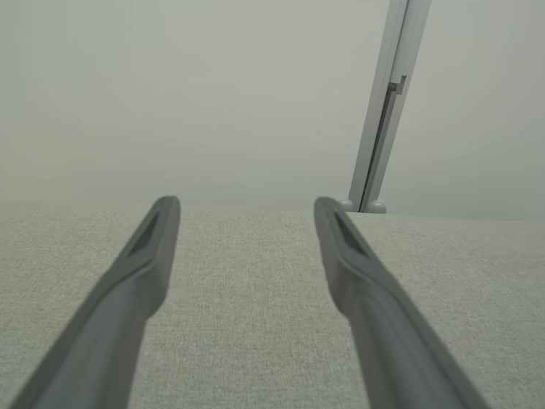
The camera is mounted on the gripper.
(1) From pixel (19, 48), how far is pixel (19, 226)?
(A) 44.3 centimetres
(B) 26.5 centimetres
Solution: A
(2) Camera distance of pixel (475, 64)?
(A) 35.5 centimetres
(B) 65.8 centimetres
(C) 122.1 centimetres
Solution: B
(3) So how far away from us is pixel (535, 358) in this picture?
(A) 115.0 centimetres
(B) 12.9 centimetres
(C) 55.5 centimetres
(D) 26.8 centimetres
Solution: D
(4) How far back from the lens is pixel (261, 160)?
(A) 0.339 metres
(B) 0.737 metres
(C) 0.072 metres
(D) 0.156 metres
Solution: B
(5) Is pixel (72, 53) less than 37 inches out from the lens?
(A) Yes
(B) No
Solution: A
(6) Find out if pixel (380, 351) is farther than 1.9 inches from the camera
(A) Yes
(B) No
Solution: A
